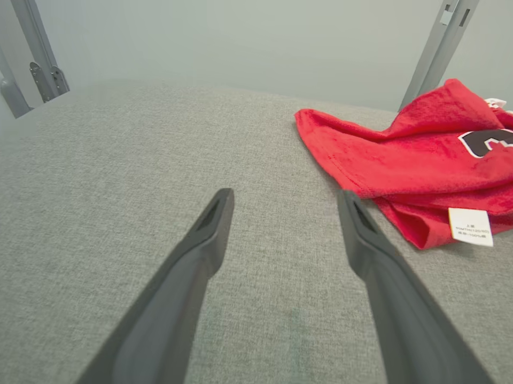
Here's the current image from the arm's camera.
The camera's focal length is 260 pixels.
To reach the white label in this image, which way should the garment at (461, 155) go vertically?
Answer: Down.
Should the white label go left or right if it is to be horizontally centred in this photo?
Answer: Left.
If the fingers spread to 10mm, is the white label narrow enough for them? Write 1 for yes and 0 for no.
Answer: 0
